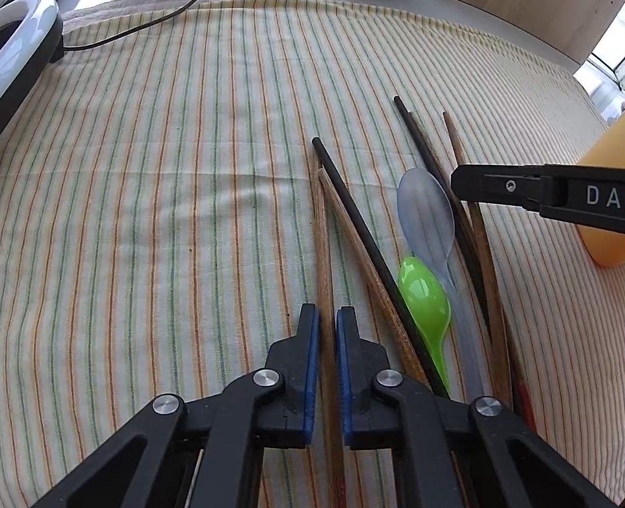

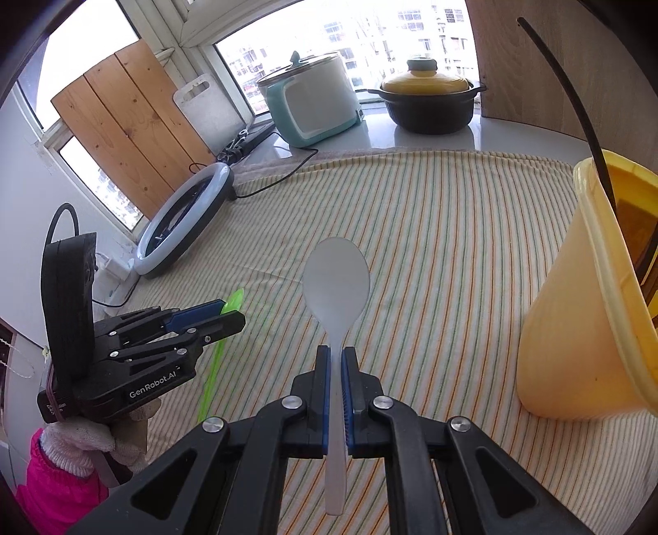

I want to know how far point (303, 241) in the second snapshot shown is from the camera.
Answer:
~0.269 m
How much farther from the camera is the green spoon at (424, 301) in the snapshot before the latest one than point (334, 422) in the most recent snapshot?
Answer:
0.044 m
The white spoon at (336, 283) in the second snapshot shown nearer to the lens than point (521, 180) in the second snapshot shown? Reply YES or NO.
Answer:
YES
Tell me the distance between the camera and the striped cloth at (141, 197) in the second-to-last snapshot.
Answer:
~0.130 m
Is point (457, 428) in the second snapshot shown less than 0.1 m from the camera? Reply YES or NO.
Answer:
YES
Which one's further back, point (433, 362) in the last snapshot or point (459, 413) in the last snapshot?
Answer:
point (433, 362) in the last snapshot
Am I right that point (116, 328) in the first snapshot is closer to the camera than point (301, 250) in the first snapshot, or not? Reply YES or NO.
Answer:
YES
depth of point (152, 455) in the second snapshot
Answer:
~0.183 m
